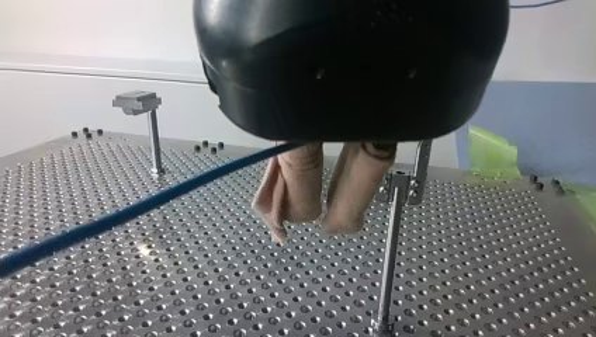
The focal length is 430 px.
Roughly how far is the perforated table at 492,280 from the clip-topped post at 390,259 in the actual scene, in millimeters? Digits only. 146
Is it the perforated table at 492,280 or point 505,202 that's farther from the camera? point 505,202
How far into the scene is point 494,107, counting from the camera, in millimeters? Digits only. 909
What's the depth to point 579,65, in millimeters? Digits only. 1070
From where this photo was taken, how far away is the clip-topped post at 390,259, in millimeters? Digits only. 303
